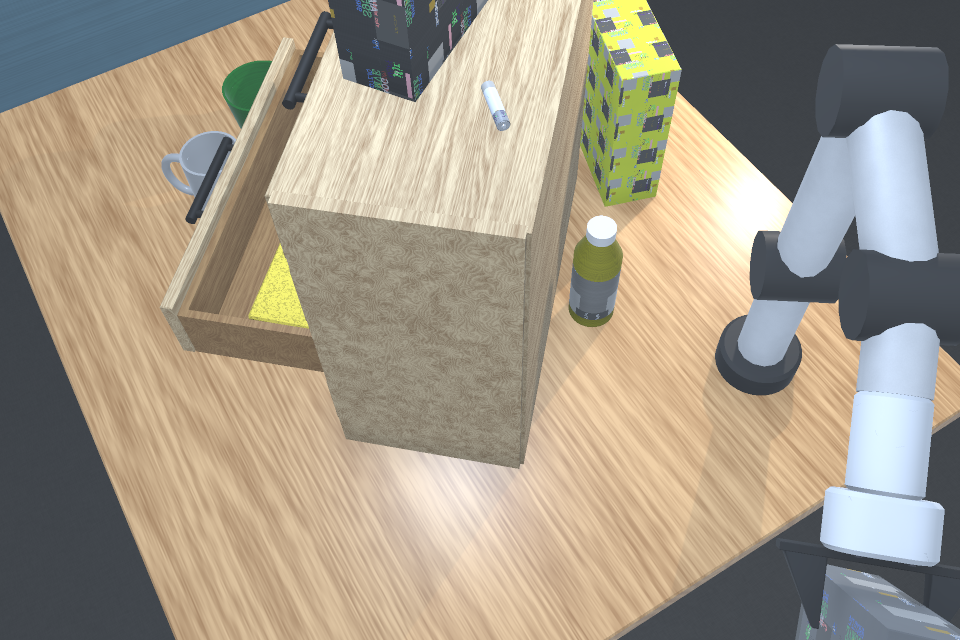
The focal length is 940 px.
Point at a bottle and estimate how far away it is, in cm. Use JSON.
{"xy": [595, 273], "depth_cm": 96.0}
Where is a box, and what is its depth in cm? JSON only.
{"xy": [627, 100], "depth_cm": 99.5}
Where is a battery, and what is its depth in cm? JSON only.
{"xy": [495, 106], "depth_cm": 69.1}
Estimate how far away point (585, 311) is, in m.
1.022
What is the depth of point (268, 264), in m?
0.971
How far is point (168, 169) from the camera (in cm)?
110.7
